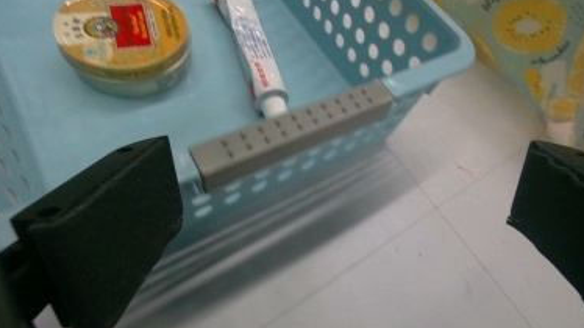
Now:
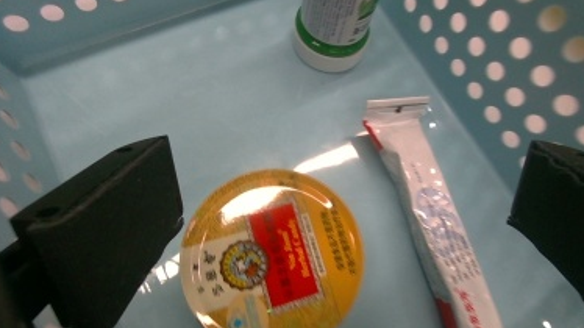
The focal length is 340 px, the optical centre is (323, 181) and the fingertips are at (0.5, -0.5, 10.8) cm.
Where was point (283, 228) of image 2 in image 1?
[133, 14]
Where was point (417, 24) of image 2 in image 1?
out of view
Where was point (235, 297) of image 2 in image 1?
[91, 40]
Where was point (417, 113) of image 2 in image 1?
out of view
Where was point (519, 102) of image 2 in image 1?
out of view
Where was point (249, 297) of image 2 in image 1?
[101, 42]
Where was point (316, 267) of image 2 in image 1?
[152, 34]
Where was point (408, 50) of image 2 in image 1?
out of view
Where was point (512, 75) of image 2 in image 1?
out of view
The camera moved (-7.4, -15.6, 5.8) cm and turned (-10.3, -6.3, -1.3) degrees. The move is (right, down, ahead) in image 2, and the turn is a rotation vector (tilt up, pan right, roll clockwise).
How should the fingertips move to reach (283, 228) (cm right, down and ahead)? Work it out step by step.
Same point in image 1: (133, 14)
Lens distortion: small
With the camera's turn undone = (133, 14) rotated by (10.3, 6.3, 1.3) degrees = (166, -62)
Shift in y = -62 - 228 = -290 px
Pixels from centre = -62 - 181 = -243 px
Depth = (focal length · move down - pixels from centre · move ahead) / shift = (340 · (-15.6) - (-243) · 5.8) / (-290) = (-5304 - (-1409.4)) / (-290) = -3894.6 / (-290) = 13.4 cm
Right of the camera = (x - centre x) · depth / focal length = (283 - 323) · 13.4 / 340 = -1.6 cm
Down from the camera = (y - centre y) · depth / focal length = (228 - 181) · 13.4 / 340 = 1.9 cm
From the fingertips = (right, down, depth) - fingertips = (-1.6, 1.9, 13.4) - (0.5, -0.5, 10.8) = (-2.1, 2.4, 2.6) cm
If I closed now, would that point be between the fingertips? no
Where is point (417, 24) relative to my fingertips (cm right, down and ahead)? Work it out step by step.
Same point in image 1: out of view, so can't triangulate
Estimated depth ≈ 18.4 cm
Right of the camera ≈ 5.2 cm
Down from the camera ≈ -8.6 cm
From the fingertips = (right, down, depth) - fingertips = (5.2, -8.6, 18.4) - (0.5, -0.5, 10.8) = (4.7, -8.1, 7.6) cm
If I closed now, would that point be between the fingertips? no
